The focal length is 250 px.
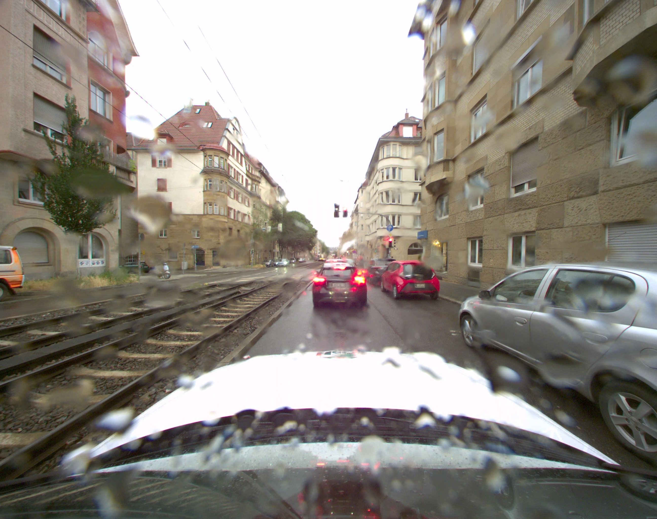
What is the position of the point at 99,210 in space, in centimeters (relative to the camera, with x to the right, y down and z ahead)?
(-1165, -234, 1229)

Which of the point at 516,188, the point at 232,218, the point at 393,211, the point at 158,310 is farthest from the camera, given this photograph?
the point at 232,218

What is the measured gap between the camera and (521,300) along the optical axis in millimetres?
3106

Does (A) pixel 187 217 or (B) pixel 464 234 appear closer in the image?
(B) pixel 464 234

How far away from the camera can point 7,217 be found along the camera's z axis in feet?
39.8

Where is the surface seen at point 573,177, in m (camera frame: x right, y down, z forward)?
(6.83, -2.26, 6.98)

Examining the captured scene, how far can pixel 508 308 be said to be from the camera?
10.8 feet

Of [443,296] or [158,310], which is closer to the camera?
[158,310]

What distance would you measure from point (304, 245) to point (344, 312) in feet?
234

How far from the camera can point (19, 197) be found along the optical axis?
12651 mm

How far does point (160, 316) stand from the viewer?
6.34 m

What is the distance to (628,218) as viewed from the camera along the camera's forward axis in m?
5.66

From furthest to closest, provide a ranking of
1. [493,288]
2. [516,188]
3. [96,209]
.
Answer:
[96,209] → [516,188] → [493,288]

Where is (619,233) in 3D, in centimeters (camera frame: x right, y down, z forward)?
(696, -60, 598)

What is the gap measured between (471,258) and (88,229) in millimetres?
19389

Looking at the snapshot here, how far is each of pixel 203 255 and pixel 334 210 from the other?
2819cm

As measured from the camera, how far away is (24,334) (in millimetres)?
5271

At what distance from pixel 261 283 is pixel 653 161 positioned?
53.0 ft

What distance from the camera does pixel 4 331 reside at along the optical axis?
5.12m

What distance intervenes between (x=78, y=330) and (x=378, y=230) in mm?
32632

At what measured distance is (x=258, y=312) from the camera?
295 inches

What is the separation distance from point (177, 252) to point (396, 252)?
30952 millimetres

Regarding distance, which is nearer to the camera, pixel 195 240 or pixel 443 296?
pixel 443 296
